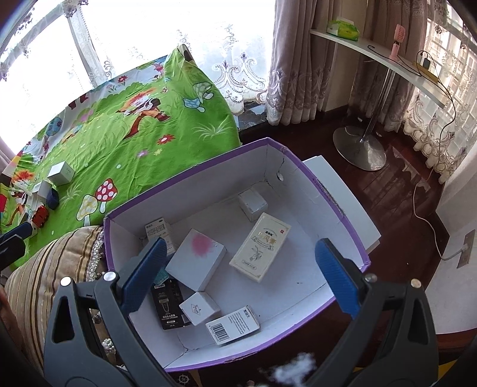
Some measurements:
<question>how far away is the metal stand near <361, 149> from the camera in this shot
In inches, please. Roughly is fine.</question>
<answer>41 inches.</answer>
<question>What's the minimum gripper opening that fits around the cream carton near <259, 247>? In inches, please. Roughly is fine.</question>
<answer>2 inches.</answer>
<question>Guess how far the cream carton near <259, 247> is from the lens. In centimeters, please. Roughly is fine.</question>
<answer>25 centimeters.</answer>
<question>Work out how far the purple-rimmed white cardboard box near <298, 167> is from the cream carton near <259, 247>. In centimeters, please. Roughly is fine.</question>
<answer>13 centimeters.</answer>
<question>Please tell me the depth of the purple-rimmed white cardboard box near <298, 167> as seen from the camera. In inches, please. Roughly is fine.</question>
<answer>10 inches.</answer>
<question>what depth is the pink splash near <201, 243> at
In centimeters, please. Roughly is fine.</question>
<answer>28 centimeters.</answer>
